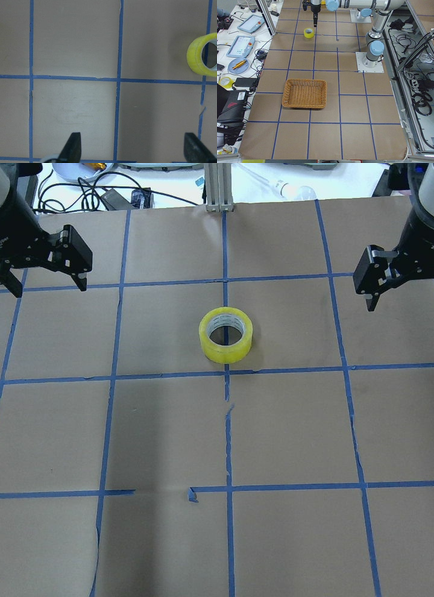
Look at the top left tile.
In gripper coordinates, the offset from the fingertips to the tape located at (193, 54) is 17.8cm to the right, 8.0cm up and 28.5cm forward.
